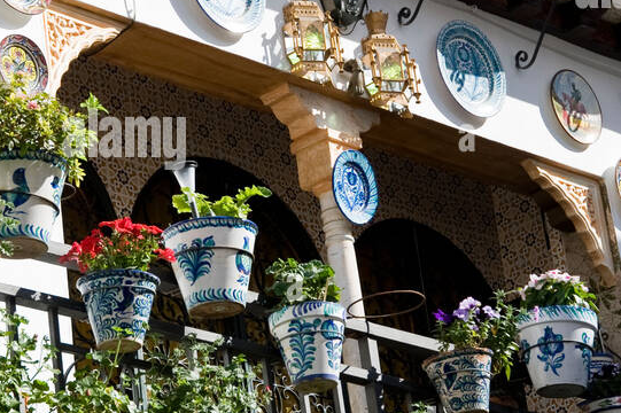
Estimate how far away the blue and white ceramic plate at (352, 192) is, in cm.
981.2
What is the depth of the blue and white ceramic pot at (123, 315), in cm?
706.2
